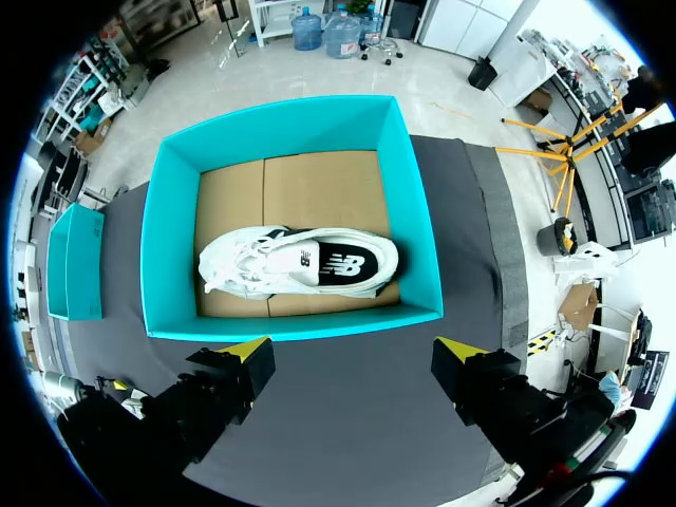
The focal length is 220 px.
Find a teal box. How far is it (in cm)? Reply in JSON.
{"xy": [322, 124], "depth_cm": 29.1}
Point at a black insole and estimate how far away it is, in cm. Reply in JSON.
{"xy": [345, 264], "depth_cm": 30.2}
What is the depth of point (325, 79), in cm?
125.5
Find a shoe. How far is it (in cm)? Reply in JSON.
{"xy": [251, 263], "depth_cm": 25.5}
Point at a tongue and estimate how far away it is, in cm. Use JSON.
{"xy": [297, 259], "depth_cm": 25.5}
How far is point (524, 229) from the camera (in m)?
1.25
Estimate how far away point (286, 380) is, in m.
0.32
